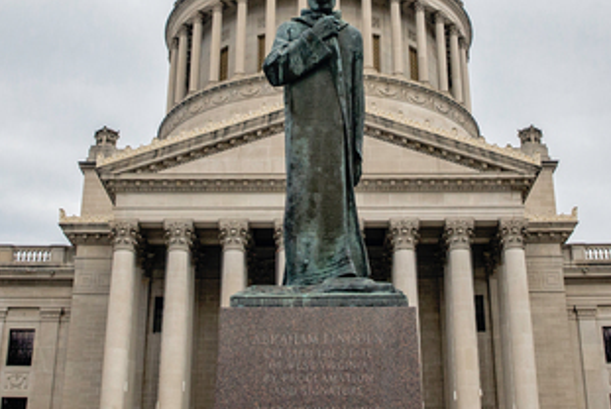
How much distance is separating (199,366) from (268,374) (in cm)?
3369

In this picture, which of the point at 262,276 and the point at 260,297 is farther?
the point at 262,276

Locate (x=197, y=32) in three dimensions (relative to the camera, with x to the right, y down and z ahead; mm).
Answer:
(-6660, -10594, 61061)

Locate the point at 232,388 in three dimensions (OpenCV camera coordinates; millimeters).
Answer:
(-675, 1696, 9571)

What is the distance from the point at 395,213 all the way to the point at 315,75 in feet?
94.0

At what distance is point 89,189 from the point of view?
51.0 metres

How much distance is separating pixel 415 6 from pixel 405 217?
2538 centimetres

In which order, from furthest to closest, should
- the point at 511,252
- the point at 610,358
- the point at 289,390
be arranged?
1. the point at 610,358
2. the point at 511,252
3. the point at 289,390

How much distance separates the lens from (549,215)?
4735cm

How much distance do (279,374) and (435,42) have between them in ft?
178

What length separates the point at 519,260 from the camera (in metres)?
38.9

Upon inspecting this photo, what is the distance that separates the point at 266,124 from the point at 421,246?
28.5 feet

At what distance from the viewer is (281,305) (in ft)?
32.4

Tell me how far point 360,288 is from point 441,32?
5346 centimetres

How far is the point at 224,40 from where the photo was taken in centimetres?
6065

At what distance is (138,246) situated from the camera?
1593 inches

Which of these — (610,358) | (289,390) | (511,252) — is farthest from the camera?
(610,358)

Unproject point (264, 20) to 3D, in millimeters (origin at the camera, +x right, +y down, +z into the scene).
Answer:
(-2467, -10975, 59105)

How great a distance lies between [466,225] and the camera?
3920 cm

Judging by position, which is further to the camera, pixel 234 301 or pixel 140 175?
pixel 140 175

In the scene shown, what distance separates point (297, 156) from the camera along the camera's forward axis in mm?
10537

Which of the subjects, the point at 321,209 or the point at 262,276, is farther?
the point at 262,276

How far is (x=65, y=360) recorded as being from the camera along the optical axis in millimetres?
44578
